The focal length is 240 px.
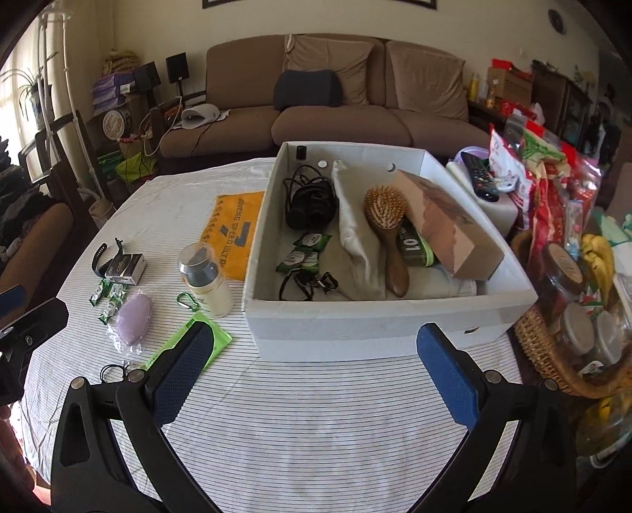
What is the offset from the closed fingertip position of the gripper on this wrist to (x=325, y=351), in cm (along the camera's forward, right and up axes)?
(10.0, 1.0, -6.0)

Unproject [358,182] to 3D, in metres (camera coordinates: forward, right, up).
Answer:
(0.420, 0.079, 0.129)

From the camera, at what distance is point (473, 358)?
0.243 meters

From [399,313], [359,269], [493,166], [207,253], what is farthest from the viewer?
[493,166]

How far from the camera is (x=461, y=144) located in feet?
3.196

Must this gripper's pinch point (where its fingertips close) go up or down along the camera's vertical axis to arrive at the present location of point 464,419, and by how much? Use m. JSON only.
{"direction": "down", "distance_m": 0.019}

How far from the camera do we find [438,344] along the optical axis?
0.088 meters

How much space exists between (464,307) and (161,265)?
1.446 ft

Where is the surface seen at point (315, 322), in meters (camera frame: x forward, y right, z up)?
(0.187, 0.001, -0.054)

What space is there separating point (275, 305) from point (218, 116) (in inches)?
49.69

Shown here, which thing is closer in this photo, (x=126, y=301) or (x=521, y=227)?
(x=126, y=301)

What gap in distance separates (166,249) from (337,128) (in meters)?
0.876

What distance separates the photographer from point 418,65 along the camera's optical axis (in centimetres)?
108.3

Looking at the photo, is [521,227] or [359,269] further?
[521,227]

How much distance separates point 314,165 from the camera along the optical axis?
0.488 m

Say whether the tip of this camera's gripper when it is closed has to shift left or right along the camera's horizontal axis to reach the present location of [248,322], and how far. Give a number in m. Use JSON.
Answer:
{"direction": "left", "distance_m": 0.054}

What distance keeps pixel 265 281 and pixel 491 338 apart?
11.72 inches

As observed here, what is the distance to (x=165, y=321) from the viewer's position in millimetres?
289

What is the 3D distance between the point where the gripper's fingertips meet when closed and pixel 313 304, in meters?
0.056

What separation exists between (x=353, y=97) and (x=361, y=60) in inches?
10.60

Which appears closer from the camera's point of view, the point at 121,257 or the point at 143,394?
the point at 143,394

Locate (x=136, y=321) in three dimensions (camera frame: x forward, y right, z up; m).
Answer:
(0.266, -0.250, -0.095)

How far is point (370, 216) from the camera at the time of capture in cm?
35.6

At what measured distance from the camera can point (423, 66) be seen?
3.546ft

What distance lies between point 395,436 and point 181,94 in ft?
6.946

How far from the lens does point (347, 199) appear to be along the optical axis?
1.082 ft

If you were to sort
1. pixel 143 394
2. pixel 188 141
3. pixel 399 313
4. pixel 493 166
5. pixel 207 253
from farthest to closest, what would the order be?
pixel 188 141 → pixel 493 166 → pixel 207 253 → pixel 399 313 → pixel 143 394
